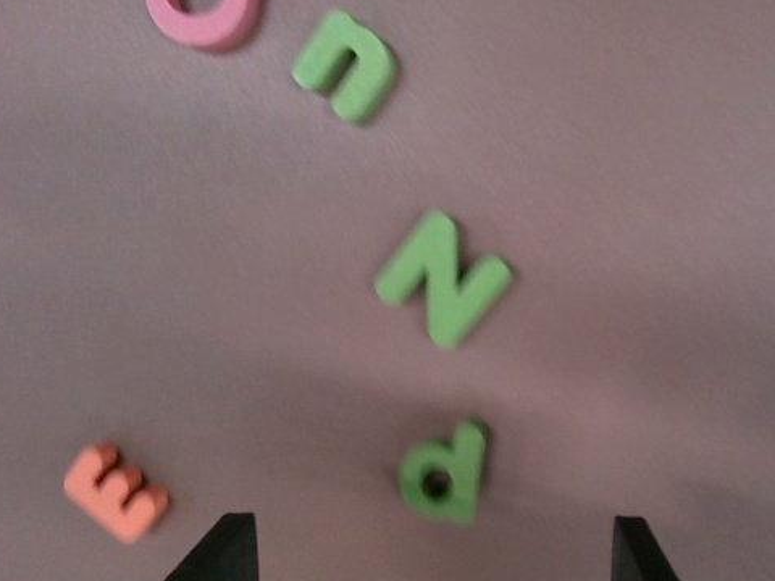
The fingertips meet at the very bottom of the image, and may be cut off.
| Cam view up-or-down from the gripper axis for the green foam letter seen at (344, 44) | up |
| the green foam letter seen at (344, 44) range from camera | 0.175m |
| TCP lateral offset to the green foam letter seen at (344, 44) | 0.026m left |
